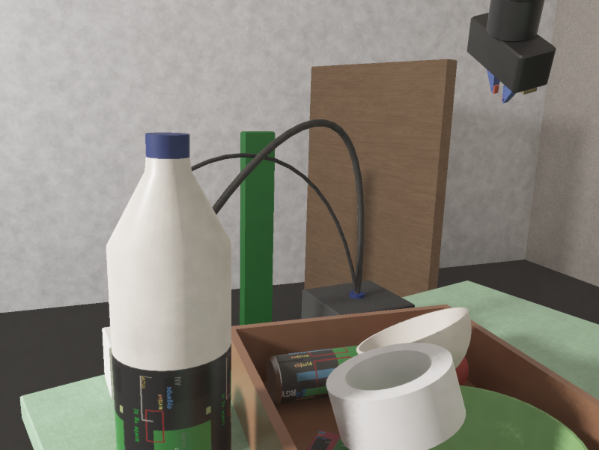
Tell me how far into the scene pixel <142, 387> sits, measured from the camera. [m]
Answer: 0.374 m
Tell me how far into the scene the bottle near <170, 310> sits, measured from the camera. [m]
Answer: 0.361 m
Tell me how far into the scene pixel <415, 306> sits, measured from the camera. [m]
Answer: 0.931 m
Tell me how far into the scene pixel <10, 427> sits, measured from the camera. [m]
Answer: 1.872 m
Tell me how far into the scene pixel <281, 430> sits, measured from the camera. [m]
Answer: 0.442 m
